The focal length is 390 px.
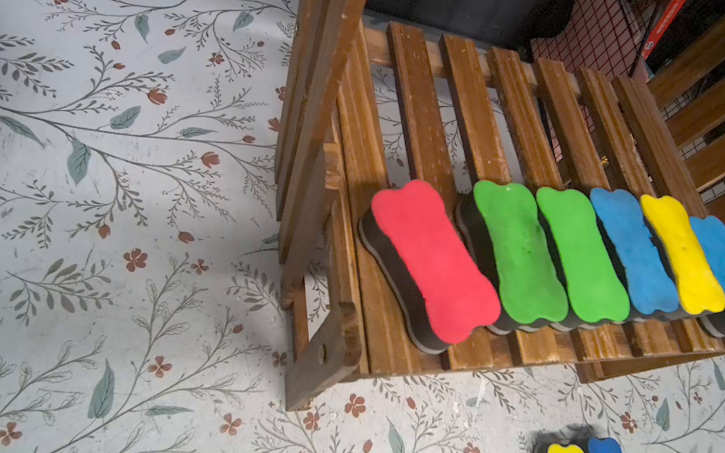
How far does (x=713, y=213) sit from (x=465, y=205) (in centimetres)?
21.9

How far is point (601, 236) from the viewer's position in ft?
0.712

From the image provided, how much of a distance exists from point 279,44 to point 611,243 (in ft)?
1.220

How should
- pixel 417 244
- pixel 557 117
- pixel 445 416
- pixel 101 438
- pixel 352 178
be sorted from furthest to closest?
1. pixel 445 416
2. pixel 557 117
3. pixel 101 438
4. pixel 352 178
5. pixel 417 244

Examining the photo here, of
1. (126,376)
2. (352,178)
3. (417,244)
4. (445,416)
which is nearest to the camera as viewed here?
(417,244)

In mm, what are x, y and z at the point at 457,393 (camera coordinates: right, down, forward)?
(80, 134, 323)

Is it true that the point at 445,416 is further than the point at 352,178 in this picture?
Yes

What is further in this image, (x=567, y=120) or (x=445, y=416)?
(x=445, y=416)

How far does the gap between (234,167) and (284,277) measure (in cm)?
11.0

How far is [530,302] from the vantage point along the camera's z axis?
0.560 ft

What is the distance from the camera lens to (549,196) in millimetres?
210

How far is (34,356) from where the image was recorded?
243mm

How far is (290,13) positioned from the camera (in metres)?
0.468

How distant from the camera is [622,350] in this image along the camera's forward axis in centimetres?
19.9

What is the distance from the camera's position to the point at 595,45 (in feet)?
1.573

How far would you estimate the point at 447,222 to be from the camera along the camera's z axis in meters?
0.180

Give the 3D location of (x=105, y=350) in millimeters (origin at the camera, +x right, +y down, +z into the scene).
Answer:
(-176, 80, 258)

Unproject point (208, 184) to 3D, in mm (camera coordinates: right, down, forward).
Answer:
(-132, -32, 340)

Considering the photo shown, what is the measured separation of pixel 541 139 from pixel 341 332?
195 millimetres

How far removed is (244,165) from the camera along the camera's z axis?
0.361m

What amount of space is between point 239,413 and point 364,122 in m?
0.202

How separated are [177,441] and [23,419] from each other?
9.1 cm
